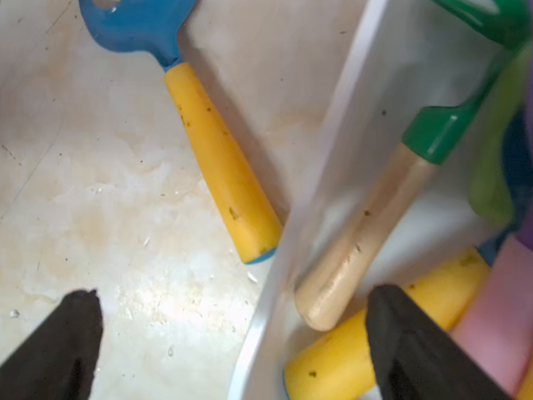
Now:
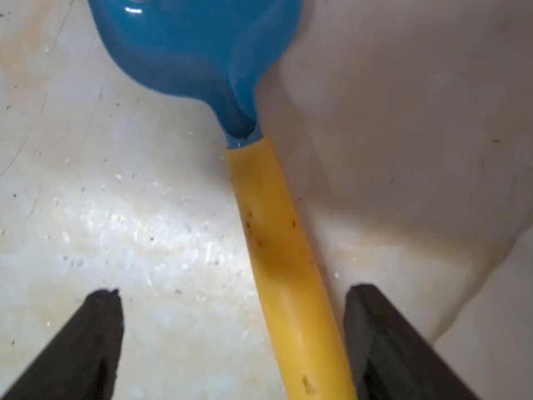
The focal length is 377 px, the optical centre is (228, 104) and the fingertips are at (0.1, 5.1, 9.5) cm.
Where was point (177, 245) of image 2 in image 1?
[157, 162]
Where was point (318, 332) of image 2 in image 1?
[234, 175]
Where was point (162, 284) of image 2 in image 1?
[151, 192]
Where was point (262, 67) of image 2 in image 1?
[178, 25]
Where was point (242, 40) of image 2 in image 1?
[164, 14]
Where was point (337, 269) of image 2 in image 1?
[261, 150]
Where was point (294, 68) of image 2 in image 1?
[205, 27]
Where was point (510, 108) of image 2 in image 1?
[344, 8]
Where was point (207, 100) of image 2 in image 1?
[148, 50]
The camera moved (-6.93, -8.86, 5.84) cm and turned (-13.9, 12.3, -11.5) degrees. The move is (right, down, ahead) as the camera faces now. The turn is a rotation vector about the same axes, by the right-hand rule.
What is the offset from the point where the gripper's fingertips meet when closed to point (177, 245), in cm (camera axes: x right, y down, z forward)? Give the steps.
In image 1: (157, 162)
Lens distortion: small
Without the rotation = (157, 162) rotated by (13.9, -12.3, 11.5) degrees = (67, 46)
Parallax in y = 46 - 245 = -199 px
Pixels from centre = 46 - 104 = -58 px
Depth = (focal length × move down - pixels from centre × move ahead) / parallax = (377 × (-8.86) - (-58) × 5.84) / (-199) = (-3340.22 - (-338.72)) / (-199) = -3001.5 / (-199) = 15.1 cm
Right of the camera ≈ -2.0 cm
Down from the camera ≈ 5.3 cm
From the fingertips = (right, down, depth) - fingertips = (-2.0, 5.3, 15.1) - (0.1, 5.1, 9.5) = (-2.1, 0.2, 5.6) cm
If I closed now, would that point be between the fingertips? no
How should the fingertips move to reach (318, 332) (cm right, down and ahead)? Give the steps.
In image 1: (234, 175)
Lens distortion: small
Without the rotation = (234, 175) rotated by (13.9, -12.3, 11.5) degrees = (147, 75)
Parallax in y = 75 - 332 = -257 px
Pixels from centre = 75 - 104 = -29 px
Depth = (focal length × move down - pixels from centre × move ahead) / parallax = (377 × (-8.86) - (-29) × 5.84) / (-257) = (-3340.22 - (-169.36)) / (-257) = -3170.86 / (-257) = 12.3 cm
Right of the camera ≈ 2.9 cm
Down from the camera ≈ 6.9 cm
From the fingertips = (right, down, depth) - fingertips = (2.9, 6.9, 12.3) - (0.1, 5.1, 9.5) = (2.8, 1.8, 2.8) cm
If I closed now, would that point be between the fingertips? no
